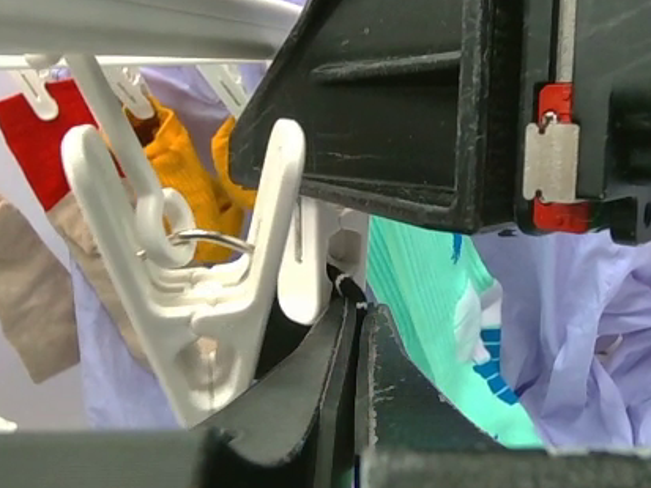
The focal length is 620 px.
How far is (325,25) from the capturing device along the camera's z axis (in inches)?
4.69

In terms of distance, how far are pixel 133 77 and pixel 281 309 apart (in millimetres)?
305

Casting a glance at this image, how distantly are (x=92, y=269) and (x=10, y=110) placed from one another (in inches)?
4.99

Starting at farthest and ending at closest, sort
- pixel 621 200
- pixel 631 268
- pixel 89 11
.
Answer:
pixel 631 268, pixel 89 11, pixel 621 200

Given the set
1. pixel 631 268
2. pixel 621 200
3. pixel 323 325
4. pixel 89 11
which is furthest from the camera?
pixel 631 268

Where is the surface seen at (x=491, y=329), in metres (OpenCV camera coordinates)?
(0.129, 0.067, 0.472)

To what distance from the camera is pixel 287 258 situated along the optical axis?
0.141 meters

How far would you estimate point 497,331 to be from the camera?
477 millimetres

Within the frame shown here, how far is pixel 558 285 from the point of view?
1.479 ft

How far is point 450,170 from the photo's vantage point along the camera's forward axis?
9.9cm

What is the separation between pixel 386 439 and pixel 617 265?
401mm

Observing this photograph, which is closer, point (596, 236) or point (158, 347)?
point (158, 347)

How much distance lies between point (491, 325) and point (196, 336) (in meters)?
0.399

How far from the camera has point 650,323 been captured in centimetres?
48.6

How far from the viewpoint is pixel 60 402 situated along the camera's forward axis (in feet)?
2.157

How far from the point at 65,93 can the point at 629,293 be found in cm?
43.3

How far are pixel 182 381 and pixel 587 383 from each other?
439mm

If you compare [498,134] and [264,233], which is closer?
[498,134]

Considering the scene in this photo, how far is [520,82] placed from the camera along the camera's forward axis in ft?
0.246

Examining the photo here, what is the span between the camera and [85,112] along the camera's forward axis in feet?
1.350

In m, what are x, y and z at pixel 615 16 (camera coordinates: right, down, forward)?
(0.031, -0.024, 0.061)

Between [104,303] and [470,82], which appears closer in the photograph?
[470,82]

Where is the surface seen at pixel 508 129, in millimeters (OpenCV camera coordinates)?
(24, -15, 77)
